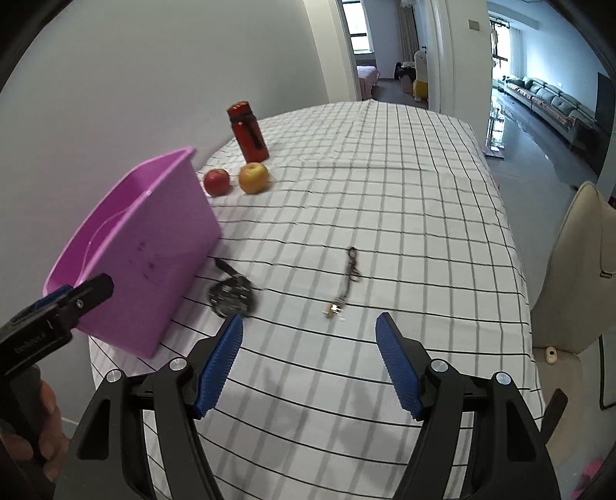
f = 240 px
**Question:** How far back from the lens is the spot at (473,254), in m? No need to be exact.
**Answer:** 0.31 m

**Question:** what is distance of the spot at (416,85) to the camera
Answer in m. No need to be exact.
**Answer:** 2.64 m

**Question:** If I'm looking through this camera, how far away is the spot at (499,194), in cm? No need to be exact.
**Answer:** 38 cm

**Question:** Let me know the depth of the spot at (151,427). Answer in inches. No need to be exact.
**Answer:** 9 in

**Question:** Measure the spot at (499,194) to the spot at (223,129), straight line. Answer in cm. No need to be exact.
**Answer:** 94 cm

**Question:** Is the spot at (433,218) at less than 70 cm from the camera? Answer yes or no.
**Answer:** Yes

